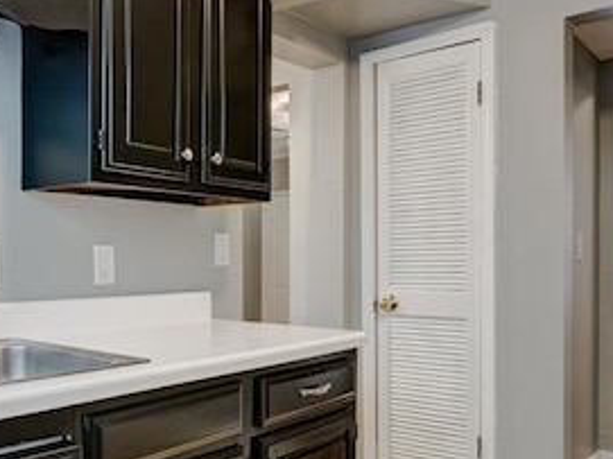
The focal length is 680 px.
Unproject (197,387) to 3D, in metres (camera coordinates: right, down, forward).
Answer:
(-0.25, 0.36, 1.54)

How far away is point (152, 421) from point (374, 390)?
2.15 m

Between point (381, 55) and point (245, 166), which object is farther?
point (381, 55)

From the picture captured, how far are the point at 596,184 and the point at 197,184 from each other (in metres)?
2.49

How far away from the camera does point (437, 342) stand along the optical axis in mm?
3275

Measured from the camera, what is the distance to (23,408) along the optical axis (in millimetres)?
1110

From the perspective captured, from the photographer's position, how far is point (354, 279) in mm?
3466

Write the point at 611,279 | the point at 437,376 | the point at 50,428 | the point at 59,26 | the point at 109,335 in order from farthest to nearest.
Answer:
the point at 611,279
the point at 437,376
the point at 109,335
the point at 59,26
the point at 50,428

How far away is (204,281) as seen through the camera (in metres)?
2.62

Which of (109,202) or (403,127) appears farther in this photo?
(403,127)

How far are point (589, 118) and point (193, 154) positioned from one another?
2433mm

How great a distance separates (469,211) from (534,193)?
0.87 ft

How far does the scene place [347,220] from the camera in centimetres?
346

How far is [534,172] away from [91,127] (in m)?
2.01

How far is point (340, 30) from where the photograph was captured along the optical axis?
3.39 m

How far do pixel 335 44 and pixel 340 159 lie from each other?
1.79 feet

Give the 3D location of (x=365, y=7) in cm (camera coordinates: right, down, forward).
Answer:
(22, -94, 311)

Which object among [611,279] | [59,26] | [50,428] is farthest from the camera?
[611,279]

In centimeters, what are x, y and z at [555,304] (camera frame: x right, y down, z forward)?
(97, 31, 303)

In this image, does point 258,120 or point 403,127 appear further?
point 403,127

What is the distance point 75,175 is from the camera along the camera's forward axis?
1.75 meters

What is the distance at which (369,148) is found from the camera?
11.3 ft

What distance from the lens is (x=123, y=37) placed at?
1.78 meters
